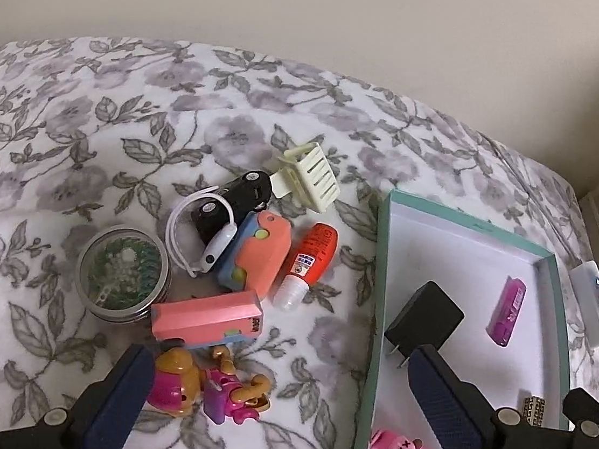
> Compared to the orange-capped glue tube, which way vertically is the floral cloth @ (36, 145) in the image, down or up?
up
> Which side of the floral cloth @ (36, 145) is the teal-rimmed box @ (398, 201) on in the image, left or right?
right
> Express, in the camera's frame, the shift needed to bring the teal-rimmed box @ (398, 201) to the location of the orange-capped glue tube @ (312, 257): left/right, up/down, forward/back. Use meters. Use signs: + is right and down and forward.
(-0.084, +0.051, -0.040)
